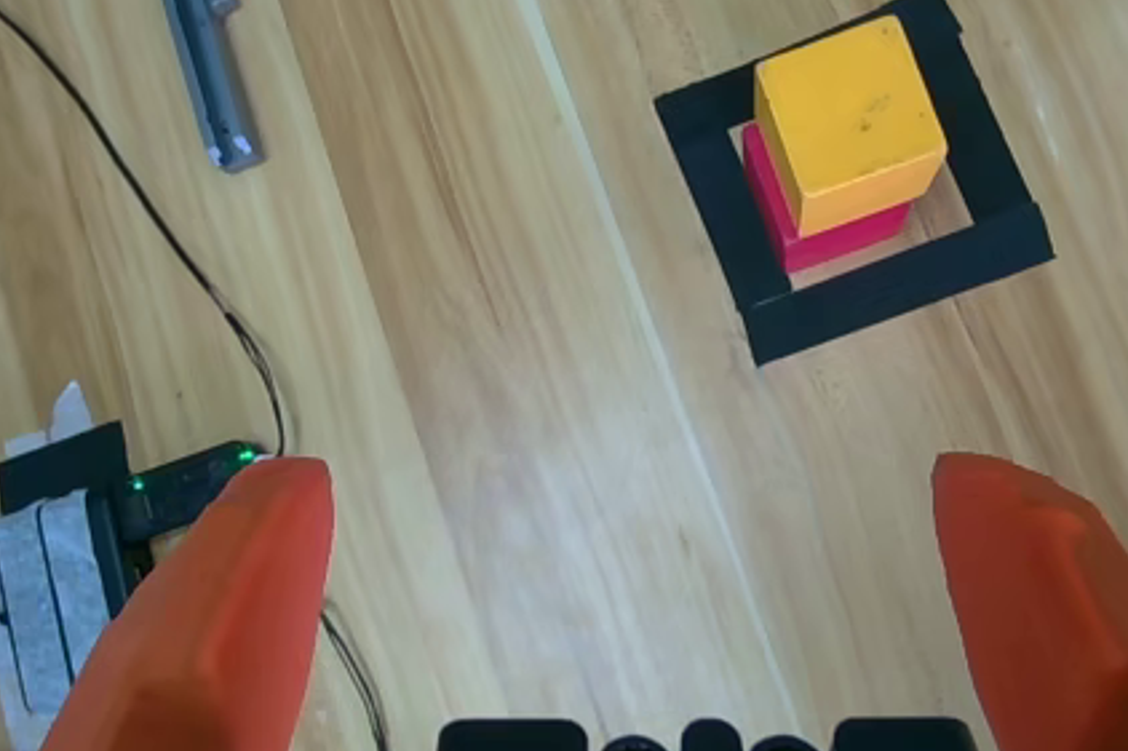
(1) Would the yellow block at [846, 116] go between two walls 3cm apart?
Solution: No
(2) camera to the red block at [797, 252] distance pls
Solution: Roughly 33.2cm.
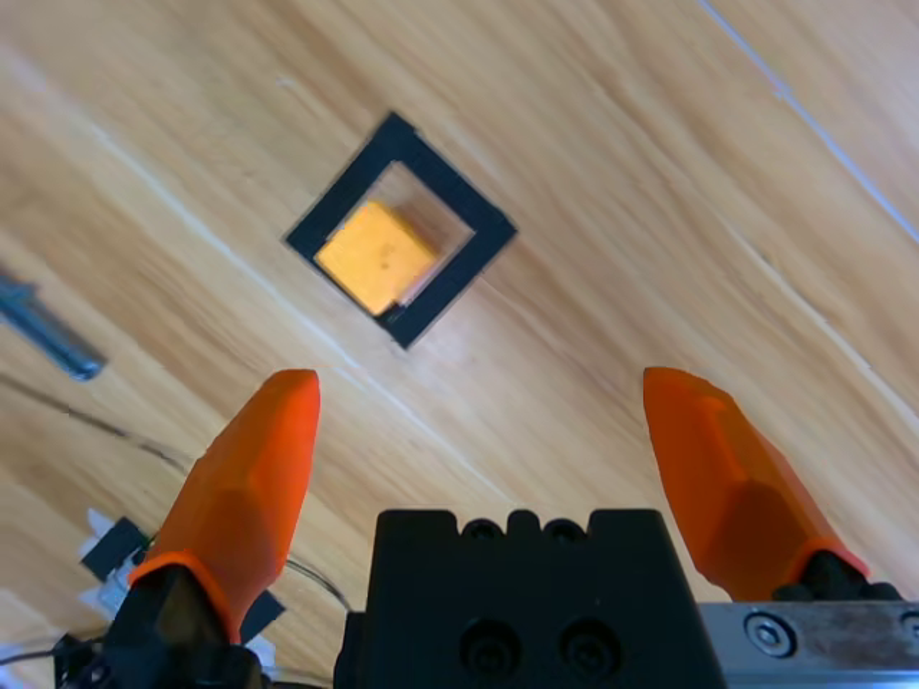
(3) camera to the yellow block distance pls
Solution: Roughly 26.5cm.
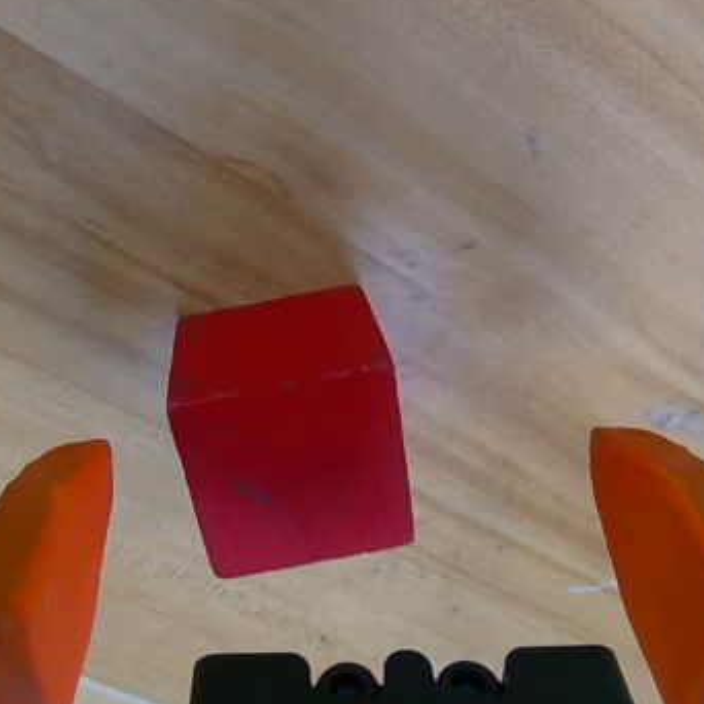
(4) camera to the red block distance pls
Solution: Roughly 13.8cm.
